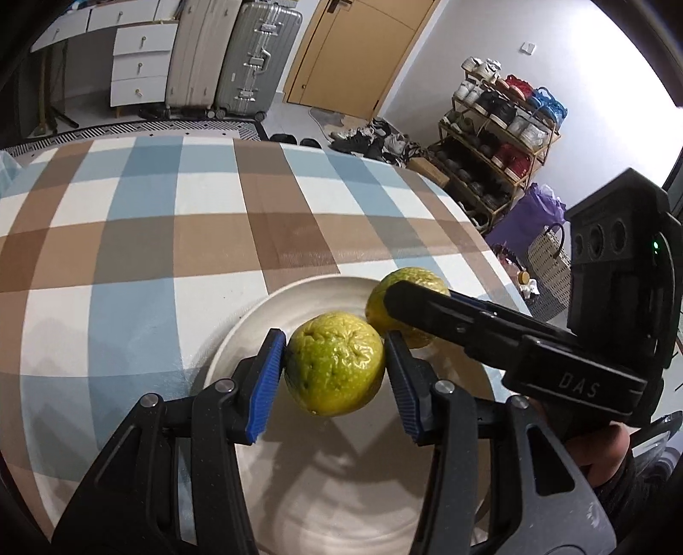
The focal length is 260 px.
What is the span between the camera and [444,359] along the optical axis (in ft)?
0.69

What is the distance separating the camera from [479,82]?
50.92 inches

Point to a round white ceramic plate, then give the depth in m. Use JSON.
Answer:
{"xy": [342, 491], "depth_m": 0.123}

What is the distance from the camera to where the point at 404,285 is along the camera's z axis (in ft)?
0.41

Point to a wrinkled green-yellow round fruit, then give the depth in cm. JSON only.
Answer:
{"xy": [335, 363], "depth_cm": 9.7}

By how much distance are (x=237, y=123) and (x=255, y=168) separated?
4.971ft

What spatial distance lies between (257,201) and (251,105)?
1.65 metres

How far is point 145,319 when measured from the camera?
0.15m

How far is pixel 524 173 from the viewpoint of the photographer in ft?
4.07

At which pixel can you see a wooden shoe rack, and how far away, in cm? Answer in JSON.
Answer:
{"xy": [500, 128], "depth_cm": 122.7}

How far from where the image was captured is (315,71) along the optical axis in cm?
186.5

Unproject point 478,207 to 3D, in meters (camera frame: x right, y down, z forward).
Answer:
(0.971, -0.408, 1.550)

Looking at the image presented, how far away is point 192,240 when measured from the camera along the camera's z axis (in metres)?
0.20

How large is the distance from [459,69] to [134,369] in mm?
2691

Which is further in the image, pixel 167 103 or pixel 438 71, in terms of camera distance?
pixel 438 71

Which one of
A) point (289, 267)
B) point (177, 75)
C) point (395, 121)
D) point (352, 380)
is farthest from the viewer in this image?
point (395, 121)

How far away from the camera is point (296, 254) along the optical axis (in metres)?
0.24

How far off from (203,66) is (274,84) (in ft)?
1.66

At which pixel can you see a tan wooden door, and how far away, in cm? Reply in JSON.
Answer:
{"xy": [354, 51], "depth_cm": 178.3}

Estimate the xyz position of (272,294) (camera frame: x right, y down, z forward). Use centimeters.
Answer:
(-4.0, 1.7, 16.6)

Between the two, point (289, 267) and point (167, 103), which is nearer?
point (289, 267)
